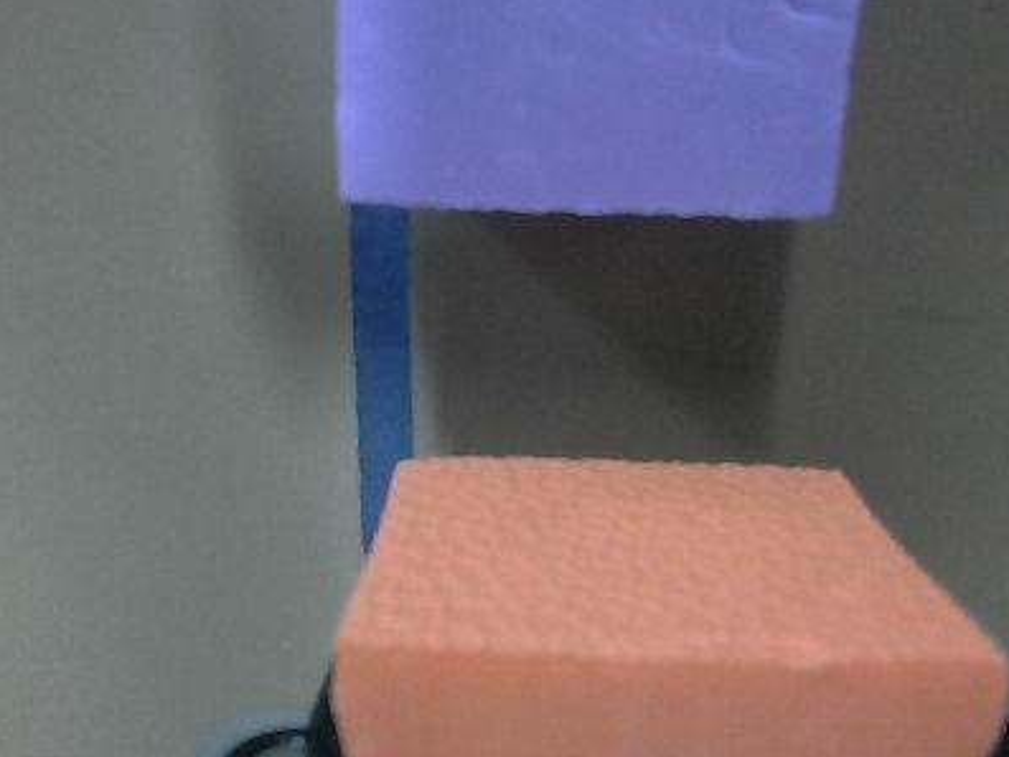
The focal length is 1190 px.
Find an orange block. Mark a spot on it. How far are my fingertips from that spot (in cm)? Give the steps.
Where the fingertips would meet: pixel (627, 637), depth ≈ 15.9 cm
Orange block: pixel (664, 715), depth ≈ 10.5 cm
Ahead = object depth - fingertip depth = 10.5 - 15.9 = -5.4 cm
Right of the fingertips ≈ -0.1 cm
Down from the fingertips ≈ -0.6 cm
Total distance = √(ahead² + right² + down²) = √((-5.4)² + (-0.1)² + (-0.6)²) = 5.4 cm
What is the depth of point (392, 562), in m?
0.121
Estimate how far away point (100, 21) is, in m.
0.196
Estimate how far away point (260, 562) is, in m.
0.221
